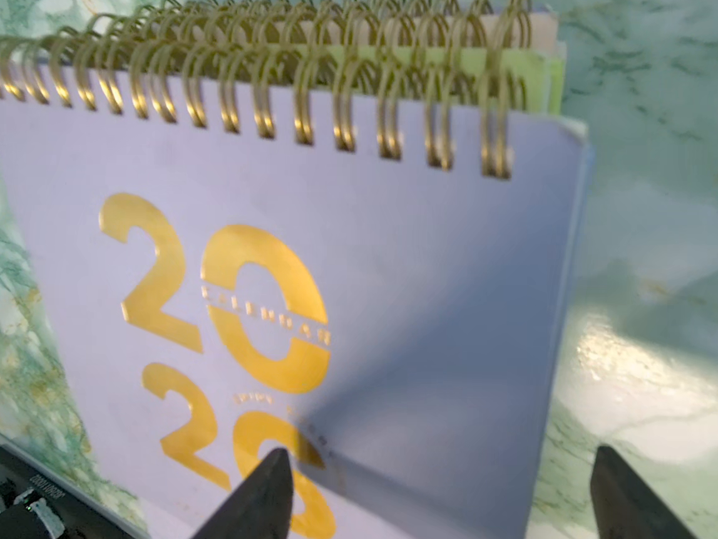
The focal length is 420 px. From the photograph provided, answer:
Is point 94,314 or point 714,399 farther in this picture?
point 94,314

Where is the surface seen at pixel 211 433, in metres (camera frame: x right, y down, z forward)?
(-0.039, 0.041, 0.128)

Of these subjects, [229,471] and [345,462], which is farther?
[229,471]

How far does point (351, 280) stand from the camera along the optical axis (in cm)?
8.2

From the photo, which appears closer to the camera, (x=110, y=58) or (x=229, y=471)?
(x=110, y=58)

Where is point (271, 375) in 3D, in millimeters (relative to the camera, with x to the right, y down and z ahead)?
(-19, 22, 105)

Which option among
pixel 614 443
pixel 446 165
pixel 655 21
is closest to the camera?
pixel 446 165

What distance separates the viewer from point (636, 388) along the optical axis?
0.376 feet

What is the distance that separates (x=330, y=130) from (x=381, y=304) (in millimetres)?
31

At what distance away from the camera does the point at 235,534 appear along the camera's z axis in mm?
86

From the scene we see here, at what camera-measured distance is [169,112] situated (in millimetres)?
90

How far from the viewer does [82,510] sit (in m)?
0.379

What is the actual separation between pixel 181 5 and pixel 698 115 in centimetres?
18.2

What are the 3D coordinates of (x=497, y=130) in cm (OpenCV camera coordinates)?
(2.1, -1.9, 5.8)

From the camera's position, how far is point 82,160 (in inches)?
4.33

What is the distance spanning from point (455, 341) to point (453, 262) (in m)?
0.015

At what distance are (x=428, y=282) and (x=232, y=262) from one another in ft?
0.150

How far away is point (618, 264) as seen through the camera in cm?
10.7

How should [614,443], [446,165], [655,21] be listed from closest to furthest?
[446,165]
[655,21]
[614,443]

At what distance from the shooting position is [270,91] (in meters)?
0.077

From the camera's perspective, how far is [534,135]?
56mm

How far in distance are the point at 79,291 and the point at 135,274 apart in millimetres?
28

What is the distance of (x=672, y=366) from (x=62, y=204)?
0.553 ft
